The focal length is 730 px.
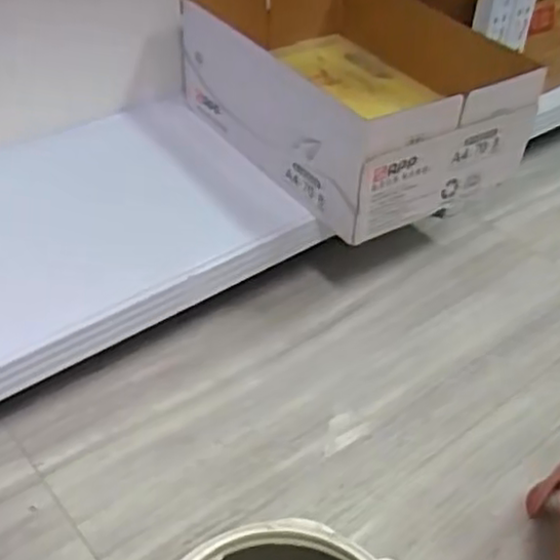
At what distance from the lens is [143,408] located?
2.929ft

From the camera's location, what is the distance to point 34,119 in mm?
1112

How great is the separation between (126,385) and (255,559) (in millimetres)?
330

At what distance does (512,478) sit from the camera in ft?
2.708

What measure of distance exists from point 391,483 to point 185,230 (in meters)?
0.621

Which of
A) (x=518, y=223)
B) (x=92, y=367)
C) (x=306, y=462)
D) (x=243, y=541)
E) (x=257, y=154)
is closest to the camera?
(x=243, y=541)

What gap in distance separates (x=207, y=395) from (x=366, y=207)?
0.305 m

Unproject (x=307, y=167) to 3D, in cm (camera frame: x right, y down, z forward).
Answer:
(3.6, -14.7, 96.0)

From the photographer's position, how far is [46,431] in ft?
2.860

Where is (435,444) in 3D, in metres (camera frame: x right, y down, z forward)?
(0.186, 0.197, 0.868)

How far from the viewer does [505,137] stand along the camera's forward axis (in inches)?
38.23

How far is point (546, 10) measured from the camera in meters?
1.121

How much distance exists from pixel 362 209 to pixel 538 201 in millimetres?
528

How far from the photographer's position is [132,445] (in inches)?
33.53

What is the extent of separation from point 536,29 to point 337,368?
24.15 inches

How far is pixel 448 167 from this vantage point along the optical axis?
94.1 cm

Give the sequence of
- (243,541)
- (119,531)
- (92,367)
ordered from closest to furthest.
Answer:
(243,541) → (119,531) → (92,367)

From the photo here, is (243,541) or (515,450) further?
(515,450)

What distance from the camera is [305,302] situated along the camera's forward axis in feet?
3.470

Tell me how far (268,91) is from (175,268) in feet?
1.390

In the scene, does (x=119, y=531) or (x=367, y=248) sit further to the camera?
(x=367, y=248)

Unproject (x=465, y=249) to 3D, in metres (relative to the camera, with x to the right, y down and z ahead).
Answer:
(0.295, -0.048, 1.163)

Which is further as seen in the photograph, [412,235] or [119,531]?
[412,235]
